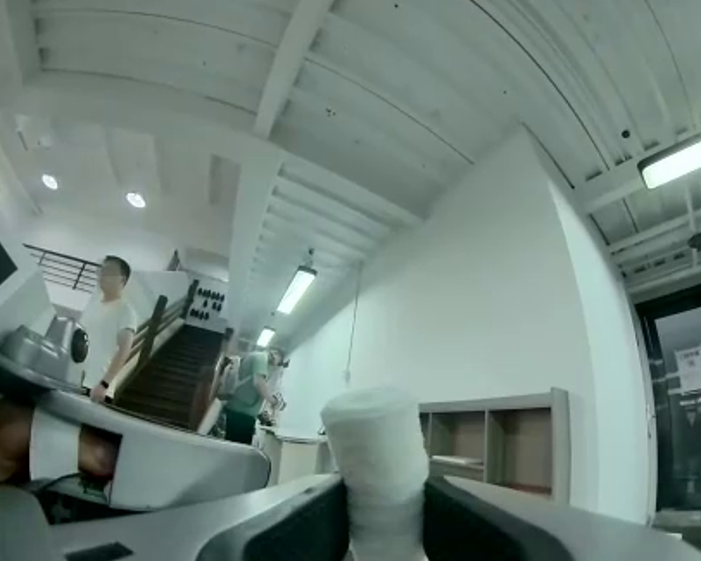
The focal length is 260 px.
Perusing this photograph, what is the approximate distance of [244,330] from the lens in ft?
16.034

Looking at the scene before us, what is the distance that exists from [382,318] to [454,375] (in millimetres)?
920

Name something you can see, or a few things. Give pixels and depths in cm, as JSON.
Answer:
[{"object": "small white roll", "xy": [382, 482], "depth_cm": 7.4}]

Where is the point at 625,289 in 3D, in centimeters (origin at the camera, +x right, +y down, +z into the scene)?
(274.1, -9.8, 182.5)

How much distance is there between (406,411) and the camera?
8.4cm

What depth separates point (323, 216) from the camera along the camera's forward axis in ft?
7.834

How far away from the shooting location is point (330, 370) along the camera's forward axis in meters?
2.573

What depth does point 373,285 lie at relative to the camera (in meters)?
2.354

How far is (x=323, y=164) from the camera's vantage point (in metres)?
1.737

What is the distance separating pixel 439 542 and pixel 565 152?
7.161 feet

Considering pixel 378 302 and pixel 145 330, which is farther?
pixel 145 330

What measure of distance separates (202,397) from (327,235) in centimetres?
195.4

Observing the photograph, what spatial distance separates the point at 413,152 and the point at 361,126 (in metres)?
0.381

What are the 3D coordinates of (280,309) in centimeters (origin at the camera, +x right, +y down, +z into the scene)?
(-88.5, 35.0, 328.0)

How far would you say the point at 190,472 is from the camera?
75 mm

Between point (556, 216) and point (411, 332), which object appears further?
point (411, 332)

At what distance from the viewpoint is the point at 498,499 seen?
0.183 ft

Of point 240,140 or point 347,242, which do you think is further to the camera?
point 347,242
